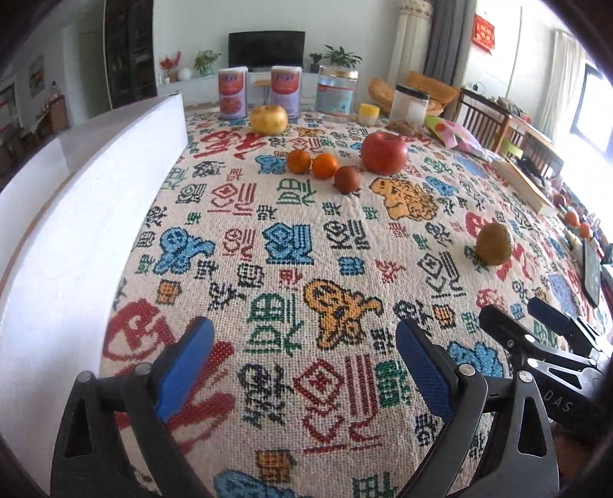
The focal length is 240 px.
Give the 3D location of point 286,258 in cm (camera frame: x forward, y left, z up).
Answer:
(19.6, 1.4, -0.4)

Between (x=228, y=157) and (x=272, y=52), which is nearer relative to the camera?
(x=228, y=157)

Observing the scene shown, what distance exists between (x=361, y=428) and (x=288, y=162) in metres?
0.280

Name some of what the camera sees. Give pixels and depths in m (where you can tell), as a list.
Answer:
- patterned tabletop (267, 238): 0.210 m
- white board (77, 214)
- darker reddish-brown fruit (346, 179): 0.250 m

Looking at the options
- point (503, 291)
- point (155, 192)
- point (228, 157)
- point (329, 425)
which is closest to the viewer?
point (329, 425)

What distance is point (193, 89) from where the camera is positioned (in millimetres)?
2002

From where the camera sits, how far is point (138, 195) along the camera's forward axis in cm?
19.7

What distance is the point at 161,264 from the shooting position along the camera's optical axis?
180 mm

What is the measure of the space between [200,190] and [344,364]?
0.234 metres

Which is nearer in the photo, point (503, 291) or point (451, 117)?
point (503, 291)

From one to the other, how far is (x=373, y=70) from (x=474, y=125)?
52.88 inches

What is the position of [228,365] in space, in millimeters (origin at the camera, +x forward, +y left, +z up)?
(134, 48, -71)

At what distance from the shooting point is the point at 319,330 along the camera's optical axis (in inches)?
6.15

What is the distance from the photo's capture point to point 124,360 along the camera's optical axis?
0.396ft

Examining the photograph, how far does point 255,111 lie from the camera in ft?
1.128

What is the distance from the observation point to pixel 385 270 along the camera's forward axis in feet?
0.638

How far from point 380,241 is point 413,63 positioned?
2779mm

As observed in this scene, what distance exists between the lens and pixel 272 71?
364 millimetres
